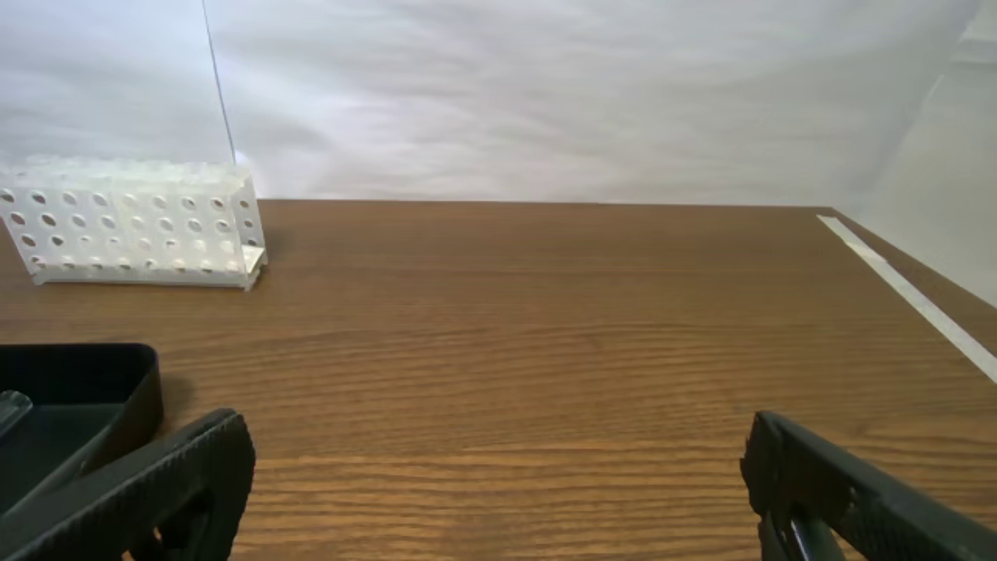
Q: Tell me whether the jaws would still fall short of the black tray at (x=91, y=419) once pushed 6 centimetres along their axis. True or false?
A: True
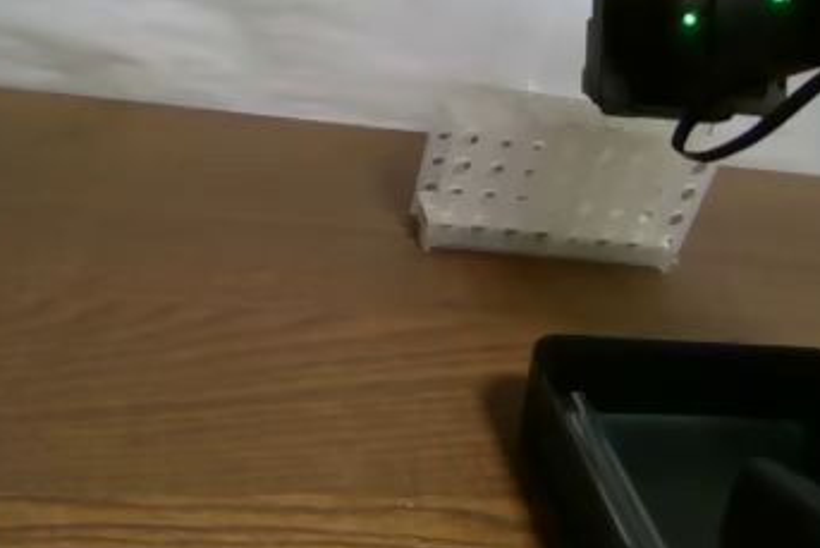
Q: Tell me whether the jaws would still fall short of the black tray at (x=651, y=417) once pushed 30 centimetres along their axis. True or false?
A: False
